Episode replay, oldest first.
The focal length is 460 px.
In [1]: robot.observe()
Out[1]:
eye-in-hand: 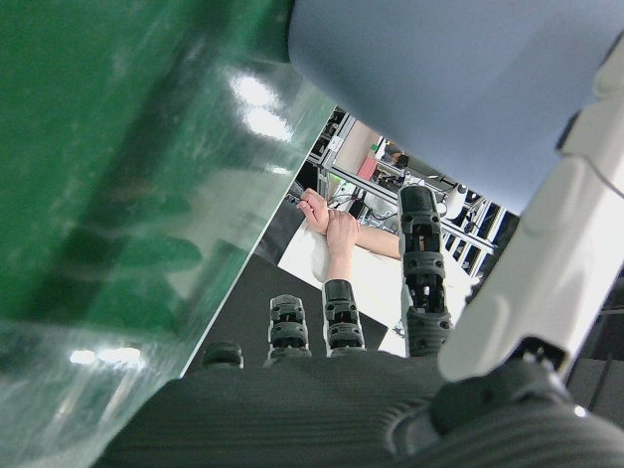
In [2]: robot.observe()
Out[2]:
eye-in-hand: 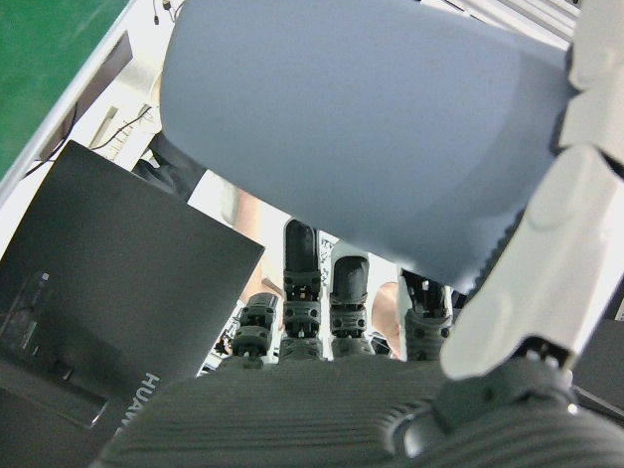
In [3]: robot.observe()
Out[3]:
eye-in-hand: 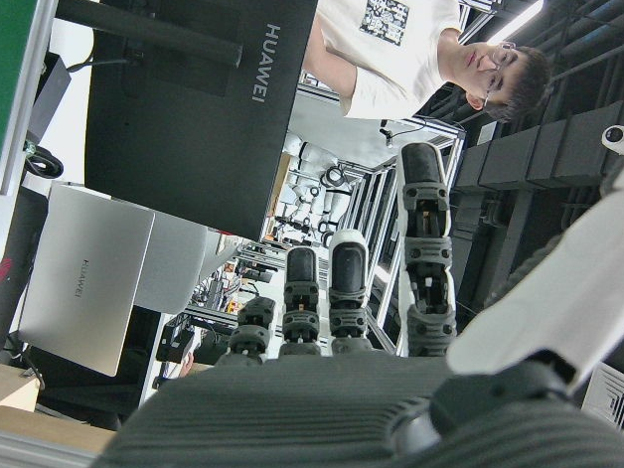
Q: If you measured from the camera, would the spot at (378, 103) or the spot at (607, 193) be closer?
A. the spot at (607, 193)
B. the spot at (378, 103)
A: A
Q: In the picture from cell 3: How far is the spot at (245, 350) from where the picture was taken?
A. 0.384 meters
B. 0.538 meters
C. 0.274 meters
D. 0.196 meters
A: D
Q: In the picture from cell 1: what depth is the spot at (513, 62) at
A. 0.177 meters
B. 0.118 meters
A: B
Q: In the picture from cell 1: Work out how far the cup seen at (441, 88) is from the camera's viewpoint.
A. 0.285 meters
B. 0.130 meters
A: B
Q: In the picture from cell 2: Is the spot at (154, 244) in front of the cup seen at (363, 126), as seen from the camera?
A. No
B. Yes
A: A
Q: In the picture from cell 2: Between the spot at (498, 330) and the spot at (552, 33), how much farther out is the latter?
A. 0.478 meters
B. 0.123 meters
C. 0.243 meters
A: A
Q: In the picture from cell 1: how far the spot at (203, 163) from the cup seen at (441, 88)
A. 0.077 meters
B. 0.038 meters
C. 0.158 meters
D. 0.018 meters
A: A
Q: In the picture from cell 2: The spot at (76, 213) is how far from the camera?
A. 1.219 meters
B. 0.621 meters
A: B
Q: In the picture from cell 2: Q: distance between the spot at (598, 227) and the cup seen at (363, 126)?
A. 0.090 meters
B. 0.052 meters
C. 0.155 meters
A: B
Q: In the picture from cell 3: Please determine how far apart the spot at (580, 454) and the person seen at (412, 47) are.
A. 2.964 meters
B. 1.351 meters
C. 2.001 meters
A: B
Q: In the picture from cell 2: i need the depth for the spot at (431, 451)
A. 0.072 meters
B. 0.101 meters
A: A
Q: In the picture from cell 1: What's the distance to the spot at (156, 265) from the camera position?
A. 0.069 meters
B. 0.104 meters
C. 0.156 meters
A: C
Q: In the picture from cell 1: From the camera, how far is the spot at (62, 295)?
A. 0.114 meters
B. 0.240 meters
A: A
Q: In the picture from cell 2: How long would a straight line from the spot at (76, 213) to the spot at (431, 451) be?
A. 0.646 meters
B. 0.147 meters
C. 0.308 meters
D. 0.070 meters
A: A
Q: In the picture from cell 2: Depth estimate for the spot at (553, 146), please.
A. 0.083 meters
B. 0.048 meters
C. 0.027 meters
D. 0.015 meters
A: A
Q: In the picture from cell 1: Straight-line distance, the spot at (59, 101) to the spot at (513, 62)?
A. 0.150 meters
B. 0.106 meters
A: B
